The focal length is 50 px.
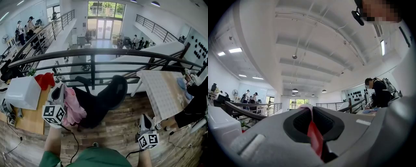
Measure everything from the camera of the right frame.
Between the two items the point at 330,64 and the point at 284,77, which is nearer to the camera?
the point at 330,64

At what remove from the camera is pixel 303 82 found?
20.493ft

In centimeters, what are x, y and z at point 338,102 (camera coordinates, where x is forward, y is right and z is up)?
(495.9, 305.3, -222.6)

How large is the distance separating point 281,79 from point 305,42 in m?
4.283

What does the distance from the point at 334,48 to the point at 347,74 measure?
3311 millimetres

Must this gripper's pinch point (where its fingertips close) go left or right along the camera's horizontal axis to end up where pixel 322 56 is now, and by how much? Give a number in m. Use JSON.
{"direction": "right", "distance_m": 0.622}

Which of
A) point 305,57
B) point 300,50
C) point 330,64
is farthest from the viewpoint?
point 330,64

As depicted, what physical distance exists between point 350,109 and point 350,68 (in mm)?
3983

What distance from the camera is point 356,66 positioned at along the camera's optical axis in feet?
11.046

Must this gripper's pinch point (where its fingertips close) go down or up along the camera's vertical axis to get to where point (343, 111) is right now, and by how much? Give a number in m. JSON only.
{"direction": "down", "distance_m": 0.649}

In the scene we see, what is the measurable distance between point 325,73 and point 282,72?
4.300 m

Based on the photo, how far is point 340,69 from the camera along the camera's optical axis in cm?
413.2

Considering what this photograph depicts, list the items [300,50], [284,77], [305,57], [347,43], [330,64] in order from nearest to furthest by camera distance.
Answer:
[347,43], [300,50], [305,57], [330,64], [284,77]

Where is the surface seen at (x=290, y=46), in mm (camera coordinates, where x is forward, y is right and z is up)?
(2132, -1134, 1850)

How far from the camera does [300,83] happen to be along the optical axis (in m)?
6.069

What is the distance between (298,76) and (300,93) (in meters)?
3.145

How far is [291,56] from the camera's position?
2.829m

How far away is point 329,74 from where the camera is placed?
4894 mm

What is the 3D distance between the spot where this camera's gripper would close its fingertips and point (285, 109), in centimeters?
776.2

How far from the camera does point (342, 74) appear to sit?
4.812 metres

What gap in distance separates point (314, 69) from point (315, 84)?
3.059m

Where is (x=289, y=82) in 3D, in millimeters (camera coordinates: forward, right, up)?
(5629, -2733, 0)

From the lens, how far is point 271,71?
228.5 cm

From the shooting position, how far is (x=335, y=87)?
17.936ft

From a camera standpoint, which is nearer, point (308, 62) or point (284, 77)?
point (308, 62)

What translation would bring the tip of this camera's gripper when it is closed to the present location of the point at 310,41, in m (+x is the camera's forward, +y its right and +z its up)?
(1.842, -0.046, 2.003)

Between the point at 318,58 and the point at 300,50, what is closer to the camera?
the point at 300,50
